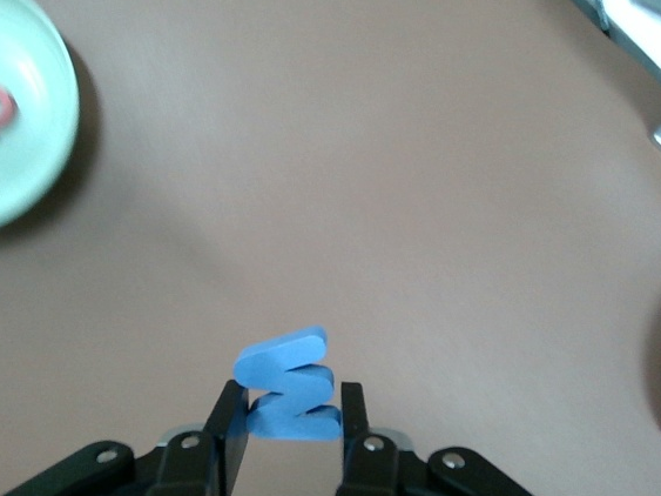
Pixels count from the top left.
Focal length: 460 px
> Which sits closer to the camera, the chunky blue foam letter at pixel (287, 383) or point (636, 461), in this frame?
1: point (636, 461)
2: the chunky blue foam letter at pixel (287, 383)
2: the chunky blue foam letter at pixel (287, 383)
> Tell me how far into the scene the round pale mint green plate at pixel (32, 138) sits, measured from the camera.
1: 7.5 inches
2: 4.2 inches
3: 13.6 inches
3: 13.6 inches
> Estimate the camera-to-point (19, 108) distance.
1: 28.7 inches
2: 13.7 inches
2: 13.7 inches
